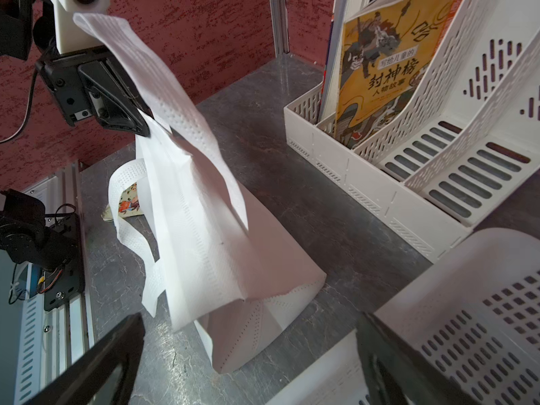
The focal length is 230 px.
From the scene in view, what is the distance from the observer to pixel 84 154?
610 millimetres

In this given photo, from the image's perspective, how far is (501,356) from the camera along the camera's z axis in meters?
0.282

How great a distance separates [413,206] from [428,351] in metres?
0.160

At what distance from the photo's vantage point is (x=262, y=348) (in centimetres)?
30.2

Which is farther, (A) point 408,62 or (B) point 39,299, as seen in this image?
(B) point 39,299

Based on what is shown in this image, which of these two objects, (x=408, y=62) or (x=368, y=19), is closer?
(x=368, y=19)

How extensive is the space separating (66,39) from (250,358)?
380mm

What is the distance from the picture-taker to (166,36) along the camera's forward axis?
1.845 ft

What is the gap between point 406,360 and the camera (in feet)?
0.240

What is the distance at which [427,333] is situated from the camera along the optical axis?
299 millimetres

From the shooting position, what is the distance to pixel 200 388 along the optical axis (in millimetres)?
294

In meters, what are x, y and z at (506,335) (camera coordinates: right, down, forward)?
(0.266, 0.142, 0.292)

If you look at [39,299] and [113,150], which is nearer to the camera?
[39,299]

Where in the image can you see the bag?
(207, 228)

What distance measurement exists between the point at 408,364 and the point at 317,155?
0.384m

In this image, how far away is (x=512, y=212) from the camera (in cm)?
36.8

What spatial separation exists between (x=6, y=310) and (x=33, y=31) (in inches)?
18.28

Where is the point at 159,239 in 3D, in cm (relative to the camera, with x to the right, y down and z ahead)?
(-7.5, 2.4, 14.7)
